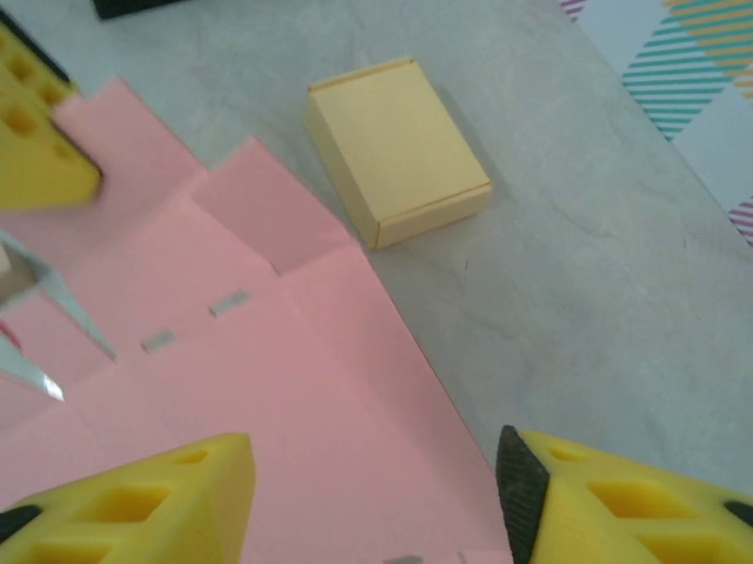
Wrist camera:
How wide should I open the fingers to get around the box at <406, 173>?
115 millimeters
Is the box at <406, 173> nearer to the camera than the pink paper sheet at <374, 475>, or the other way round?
the pink paper sheet
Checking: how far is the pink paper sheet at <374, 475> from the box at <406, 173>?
250 millimeters
